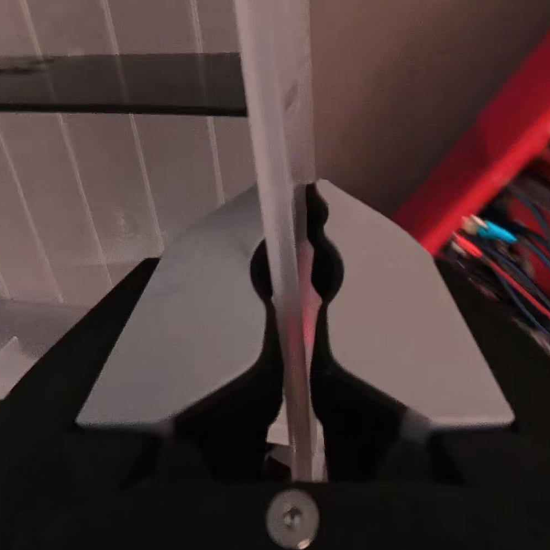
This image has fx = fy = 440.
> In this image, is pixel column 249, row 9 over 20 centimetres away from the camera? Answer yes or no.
No
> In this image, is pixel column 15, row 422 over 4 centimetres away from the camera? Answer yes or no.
Yes
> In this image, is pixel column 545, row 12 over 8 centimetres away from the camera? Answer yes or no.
Yes
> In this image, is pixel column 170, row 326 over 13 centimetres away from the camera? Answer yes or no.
No
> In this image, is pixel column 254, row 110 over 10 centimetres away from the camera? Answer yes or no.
No
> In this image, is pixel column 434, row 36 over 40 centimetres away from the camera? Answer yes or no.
No
